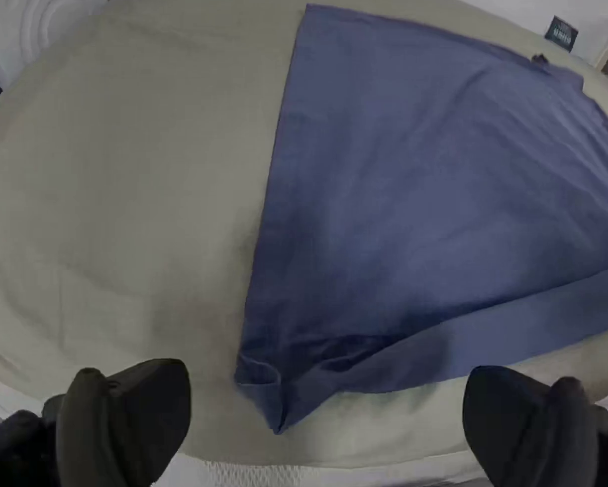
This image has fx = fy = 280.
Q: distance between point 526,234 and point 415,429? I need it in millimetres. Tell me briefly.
Approximately 175 mm.
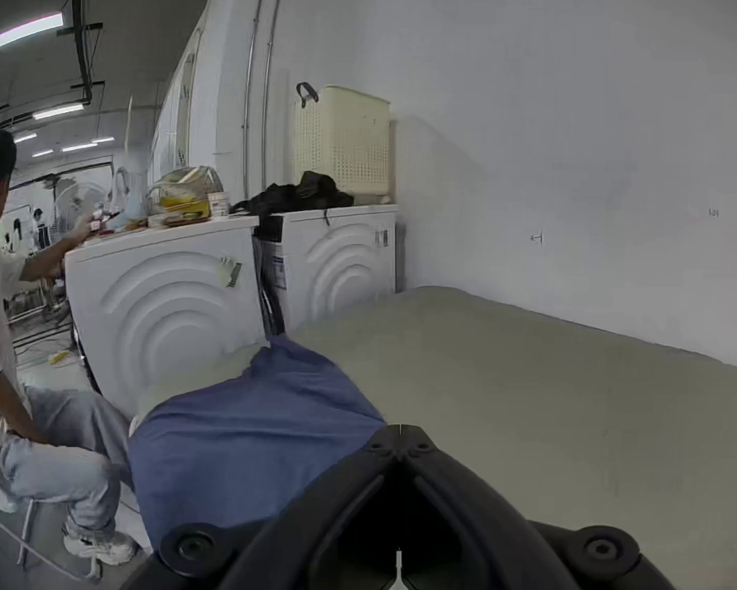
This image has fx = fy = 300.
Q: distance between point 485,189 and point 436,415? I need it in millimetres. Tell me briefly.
Approximately 922 mm.
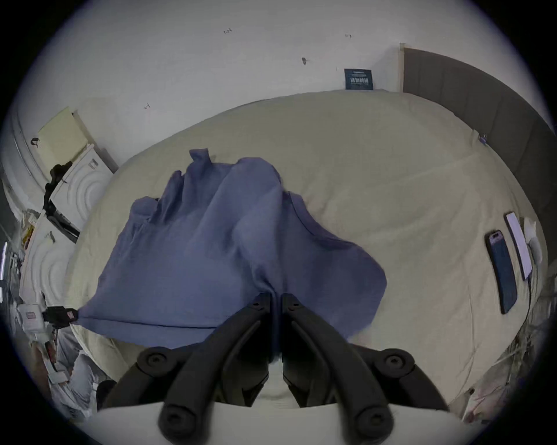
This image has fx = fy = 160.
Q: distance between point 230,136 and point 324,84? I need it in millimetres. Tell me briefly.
Approximately 700 mm.
